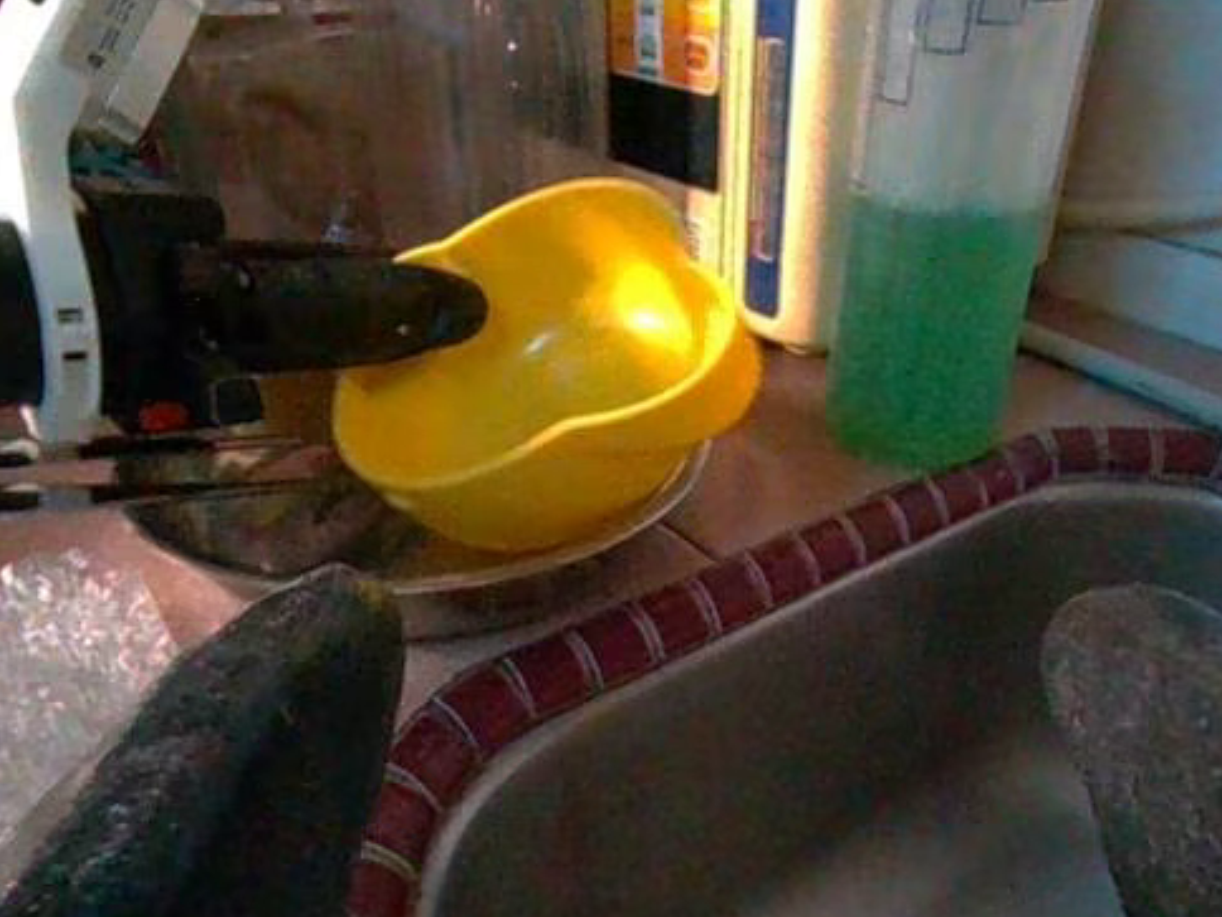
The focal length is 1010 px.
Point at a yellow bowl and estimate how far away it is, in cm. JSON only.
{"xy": [609, 359], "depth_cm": 30.0}
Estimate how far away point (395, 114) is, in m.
0.41
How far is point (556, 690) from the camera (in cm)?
25.6
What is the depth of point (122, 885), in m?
0.06
